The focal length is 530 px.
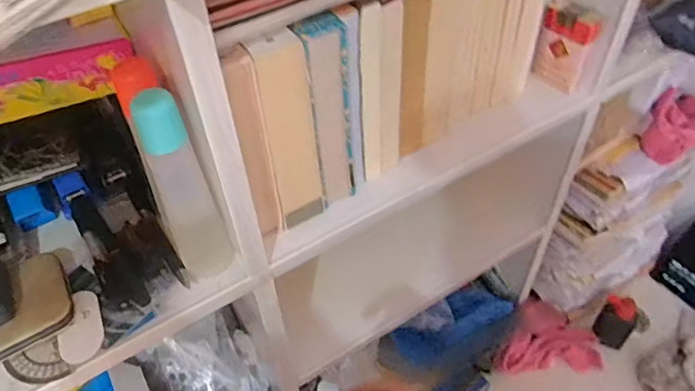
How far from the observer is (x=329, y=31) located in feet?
1.18

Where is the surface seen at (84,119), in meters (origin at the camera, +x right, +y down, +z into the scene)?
(-0.241, -0.070, 0.470)

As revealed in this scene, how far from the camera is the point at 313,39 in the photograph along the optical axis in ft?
1.17

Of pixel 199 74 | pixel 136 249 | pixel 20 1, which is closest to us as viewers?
pixel 20 1

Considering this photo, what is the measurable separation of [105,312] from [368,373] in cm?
49.2

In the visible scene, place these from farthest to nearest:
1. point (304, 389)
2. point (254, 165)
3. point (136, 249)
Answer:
point (304, 389)
point (136, 249)
point (254, 165)

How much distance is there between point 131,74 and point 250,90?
0.09 metres

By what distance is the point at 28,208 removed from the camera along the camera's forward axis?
1.489 ft

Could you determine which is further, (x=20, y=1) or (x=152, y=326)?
(x=152, y=326)

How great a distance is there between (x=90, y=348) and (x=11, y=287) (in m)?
0.09

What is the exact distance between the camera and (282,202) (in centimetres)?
44.0

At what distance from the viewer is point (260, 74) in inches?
13.82

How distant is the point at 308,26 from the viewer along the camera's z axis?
0.35 metres

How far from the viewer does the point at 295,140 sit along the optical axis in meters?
0.41

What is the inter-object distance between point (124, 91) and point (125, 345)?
19.1 centimetres

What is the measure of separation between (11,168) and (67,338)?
0.16m

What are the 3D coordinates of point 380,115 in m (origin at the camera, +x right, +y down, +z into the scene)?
(0.027, -0.068, 0.452)

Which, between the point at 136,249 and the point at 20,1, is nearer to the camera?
the point at 20,1

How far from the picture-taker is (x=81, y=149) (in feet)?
1.55

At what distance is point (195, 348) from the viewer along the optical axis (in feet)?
2.07

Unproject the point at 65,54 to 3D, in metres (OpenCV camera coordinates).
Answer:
(-0.236, -0.118, 0.428)

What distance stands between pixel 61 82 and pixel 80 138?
0.184 feet

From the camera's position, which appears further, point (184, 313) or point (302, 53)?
point (184, 313)
